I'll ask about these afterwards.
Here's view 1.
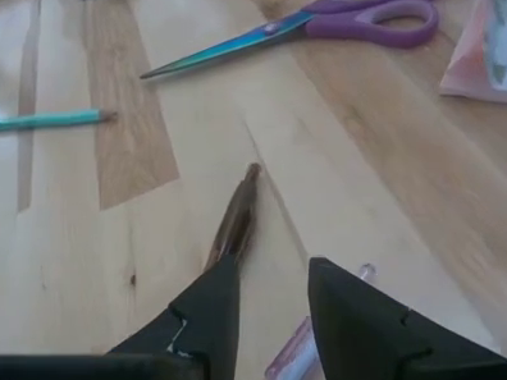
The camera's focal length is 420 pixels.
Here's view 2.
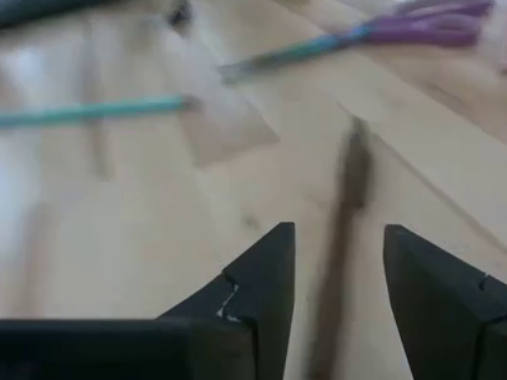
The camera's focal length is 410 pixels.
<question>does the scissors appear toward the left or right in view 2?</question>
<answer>right</answer>
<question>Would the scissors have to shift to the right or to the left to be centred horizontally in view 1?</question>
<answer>left</answer>
